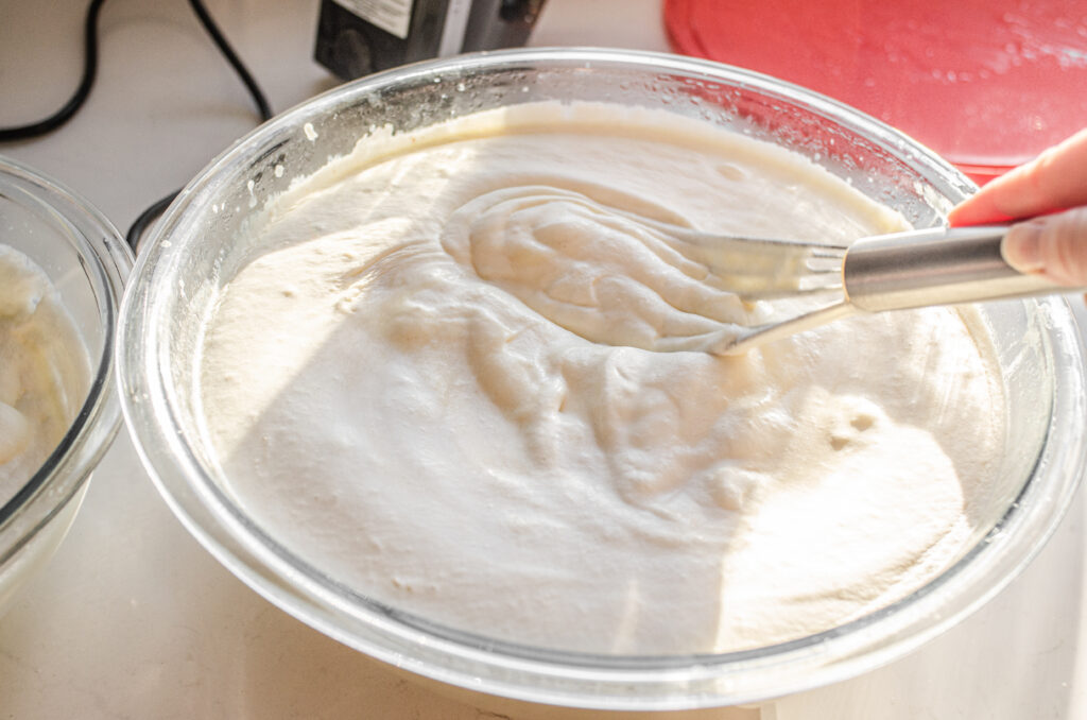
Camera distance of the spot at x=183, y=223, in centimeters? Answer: Roughly 44.2 cm.
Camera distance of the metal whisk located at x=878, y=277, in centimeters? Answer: Roughly 36.5 cm.
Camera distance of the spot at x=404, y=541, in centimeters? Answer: Roughly 38.1 cm.
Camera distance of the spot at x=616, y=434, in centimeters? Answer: Roughly 41.3 cm.
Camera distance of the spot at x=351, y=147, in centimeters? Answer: Roughly 51.8 cm.
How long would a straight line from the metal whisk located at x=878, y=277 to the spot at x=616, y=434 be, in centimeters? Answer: Roughly 9.9 cm.
